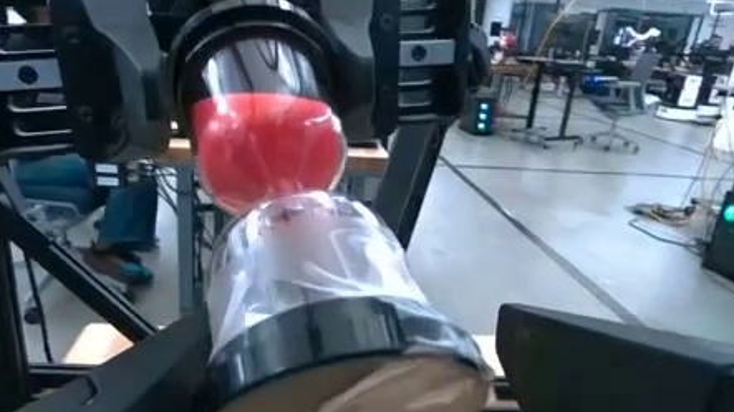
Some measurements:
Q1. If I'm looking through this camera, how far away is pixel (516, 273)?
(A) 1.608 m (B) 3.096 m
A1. (B) 3.096 m

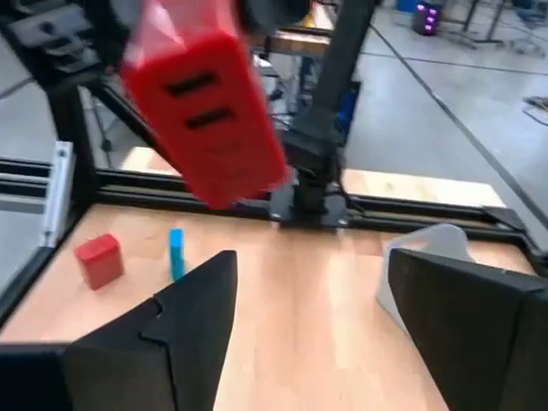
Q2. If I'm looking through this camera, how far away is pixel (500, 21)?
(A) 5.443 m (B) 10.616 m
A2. (A) 5.443 m

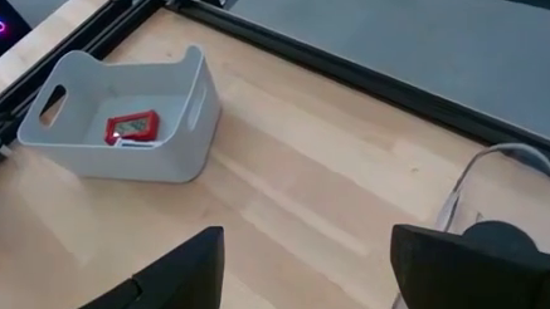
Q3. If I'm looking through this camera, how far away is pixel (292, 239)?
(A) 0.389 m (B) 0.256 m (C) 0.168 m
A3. (A) 0.389 m

